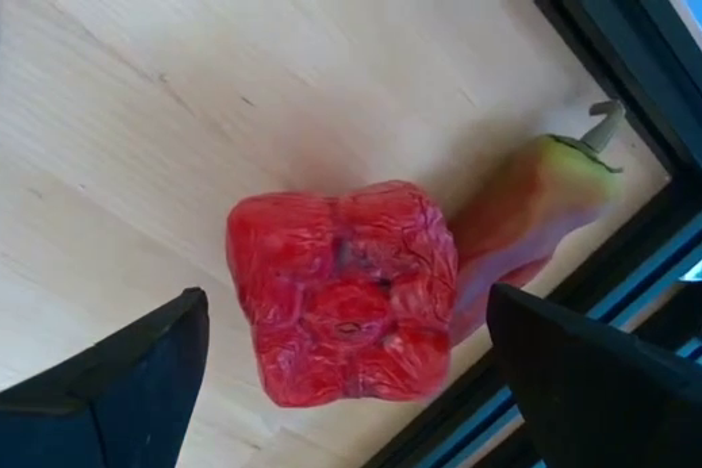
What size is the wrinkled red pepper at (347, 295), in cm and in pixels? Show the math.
Real span ~ 5.1 cm
Edge pixels: (243, 306), (453, 285)
Apparent span = sqrt((453 - 243)**2 + (306 - 285)**2) = 211 px
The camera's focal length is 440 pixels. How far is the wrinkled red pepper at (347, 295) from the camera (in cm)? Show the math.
Depth = focal length * real span / apparent span = 440 * 5.1 / 211 = 10.6 cm
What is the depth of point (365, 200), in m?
0.106
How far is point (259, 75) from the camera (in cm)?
14.6
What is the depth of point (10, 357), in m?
0.176
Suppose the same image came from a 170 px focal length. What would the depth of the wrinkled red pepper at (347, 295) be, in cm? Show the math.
Depth = focal length * real span / apparent span = 170 * 5.1 / 211 = 4.1 cm
